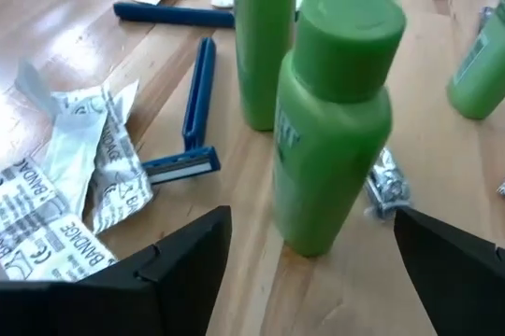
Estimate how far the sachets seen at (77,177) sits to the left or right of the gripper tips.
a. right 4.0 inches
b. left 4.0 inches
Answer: b
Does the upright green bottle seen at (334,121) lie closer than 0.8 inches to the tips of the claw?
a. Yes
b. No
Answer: b
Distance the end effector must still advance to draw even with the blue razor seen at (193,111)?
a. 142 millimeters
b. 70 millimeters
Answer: b
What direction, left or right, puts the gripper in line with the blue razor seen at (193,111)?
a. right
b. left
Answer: b
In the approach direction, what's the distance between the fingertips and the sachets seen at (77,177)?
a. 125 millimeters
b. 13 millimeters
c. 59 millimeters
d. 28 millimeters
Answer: d
